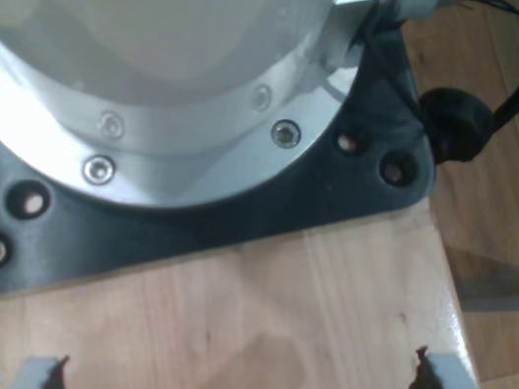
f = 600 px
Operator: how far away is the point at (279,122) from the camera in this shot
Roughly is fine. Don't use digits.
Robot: eighteen centimetres
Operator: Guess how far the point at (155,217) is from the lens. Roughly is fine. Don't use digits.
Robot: eighteen centimetres
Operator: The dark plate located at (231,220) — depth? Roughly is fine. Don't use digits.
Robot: eighteen centimetres
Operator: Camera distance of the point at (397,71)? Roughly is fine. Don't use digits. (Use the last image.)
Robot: nineteen centimetres
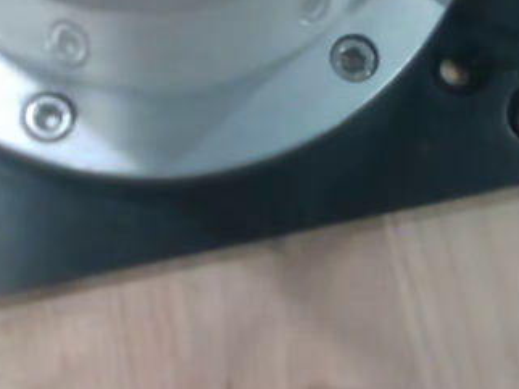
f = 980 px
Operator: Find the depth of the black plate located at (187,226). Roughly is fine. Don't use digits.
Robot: eighteen centimetres
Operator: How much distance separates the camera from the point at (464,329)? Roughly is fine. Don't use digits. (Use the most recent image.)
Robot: eighteen centimetres
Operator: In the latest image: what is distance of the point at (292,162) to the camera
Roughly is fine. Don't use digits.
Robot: eighteen centimetres
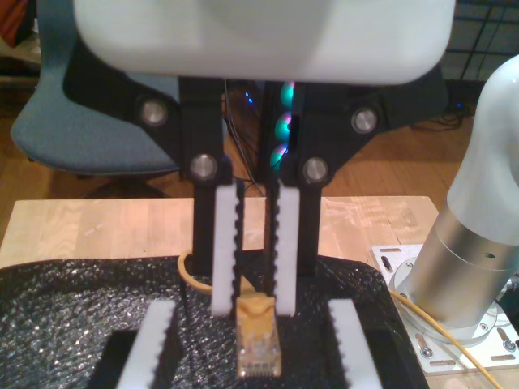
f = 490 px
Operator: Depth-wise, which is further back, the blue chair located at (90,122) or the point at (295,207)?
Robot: the blue chair located at (90,122)
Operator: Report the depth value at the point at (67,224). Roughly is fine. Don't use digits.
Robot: sixty-four centimetres
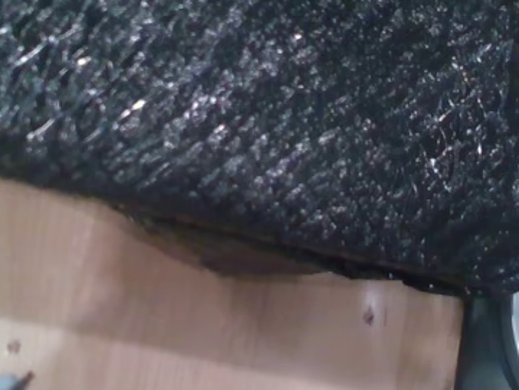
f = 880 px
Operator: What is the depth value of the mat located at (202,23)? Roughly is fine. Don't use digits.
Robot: twenty-five centimetres
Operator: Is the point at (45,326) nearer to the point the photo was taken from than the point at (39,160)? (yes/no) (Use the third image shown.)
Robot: yes
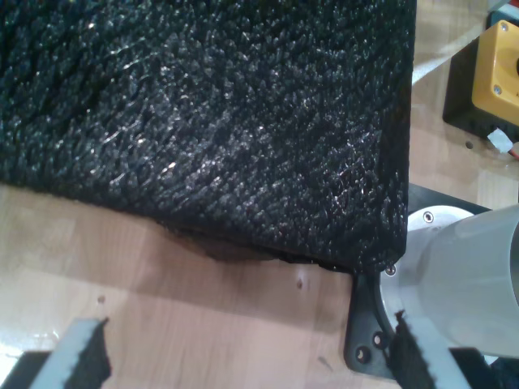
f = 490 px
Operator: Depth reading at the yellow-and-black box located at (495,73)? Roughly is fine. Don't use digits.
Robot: thirty-seven centimetres
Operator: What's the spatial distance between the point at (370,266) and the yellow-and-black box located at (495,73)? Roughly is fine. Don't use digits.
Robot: twenty centimetres
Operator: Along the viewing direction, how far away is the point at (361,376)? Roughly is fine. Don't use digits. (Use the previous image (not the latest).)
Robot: thirty-four centimetres
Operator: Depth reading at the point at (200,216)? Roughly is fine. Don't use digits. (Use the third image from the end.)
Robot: fifteen centimetres
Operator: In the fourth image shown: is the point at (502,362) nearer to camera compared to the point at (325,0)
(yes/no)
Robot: no
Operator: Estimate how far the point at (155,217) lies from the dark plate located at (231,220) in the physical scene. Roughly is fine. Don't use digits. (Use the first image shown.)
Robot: two centimetres
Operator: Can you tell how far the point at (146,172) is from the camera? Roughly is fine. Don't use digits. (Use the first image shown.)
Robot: seventeen centimetres
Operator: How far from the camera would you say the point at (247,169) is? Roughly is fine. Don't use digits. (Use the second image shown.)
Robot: seventeen centimetres
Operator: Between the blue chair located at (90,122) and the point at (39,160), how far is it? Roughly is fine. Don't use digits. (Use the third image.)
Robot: seventeen centimetres
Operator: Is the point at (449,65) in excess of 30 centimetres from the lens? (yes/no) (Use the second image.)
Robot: no
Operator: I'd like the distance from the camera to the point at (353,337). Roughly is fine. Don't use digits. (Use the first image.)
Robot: eighteen centimetres
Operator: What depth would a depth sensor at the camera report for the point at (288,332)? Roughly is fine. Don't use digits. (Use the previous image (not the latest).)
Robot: thirty-four centimetres
